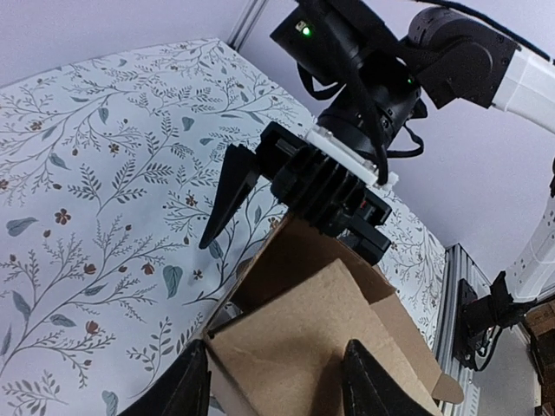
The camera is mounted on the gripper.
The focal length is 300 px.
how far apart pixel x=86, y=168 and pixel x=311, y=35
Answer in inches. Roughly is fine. roughly 10 in
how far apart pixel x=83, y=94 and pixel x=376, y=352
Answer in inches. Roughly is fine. roughly 17 in
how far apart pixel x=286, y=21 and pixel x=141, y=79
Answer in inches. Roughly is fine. roughly 12 in
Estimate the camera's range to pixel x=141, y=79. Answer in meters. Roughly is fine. roughly 0.40 m
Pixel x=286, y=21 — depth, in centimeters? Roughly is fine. roughly 18 cm
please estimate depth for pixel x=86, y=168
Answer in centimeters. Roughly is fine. roughly 27 cm
